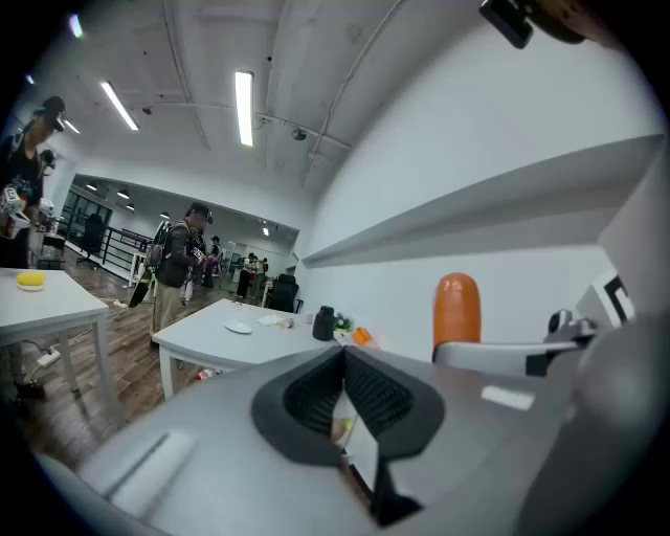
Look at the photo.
Need depth of the surface at (336,163) from the camera. (Unit: inches)
90 inches
Measure how far the surface at (389,325) and the surface at (336,163) are from each other. (Unit: inches)
99 inches
how far away is the surface at (305,309) from the camera in this shot
(Unit: inches)
94 inches
